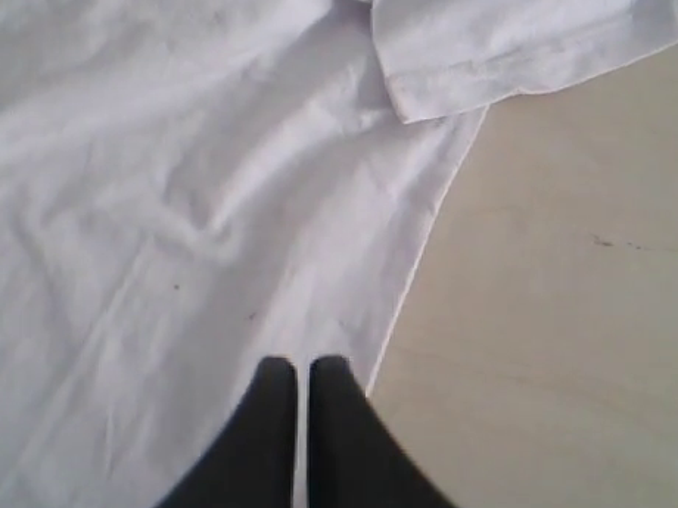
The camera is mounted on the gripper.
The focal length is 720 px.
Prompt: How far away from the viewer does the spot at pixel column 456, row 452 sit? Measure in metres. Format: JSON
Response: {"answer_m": 0.314}

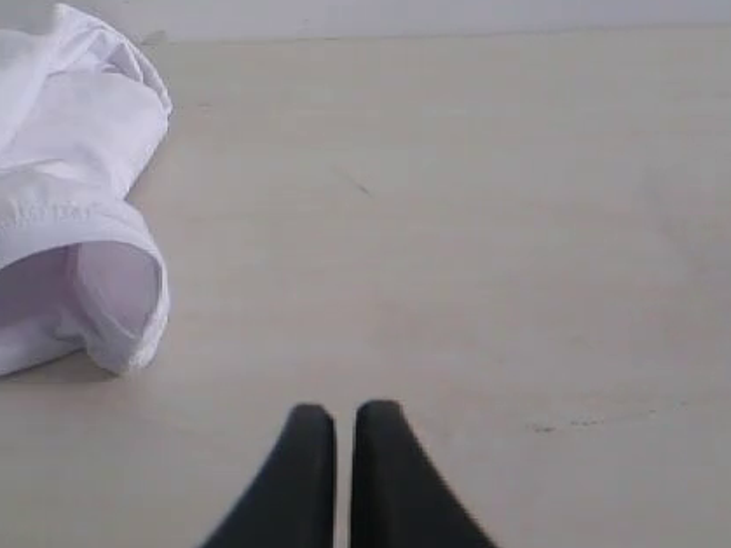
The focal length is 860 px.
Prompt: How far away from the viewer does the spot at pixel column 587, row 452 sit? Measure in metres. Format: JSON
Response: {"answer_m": 0.333}

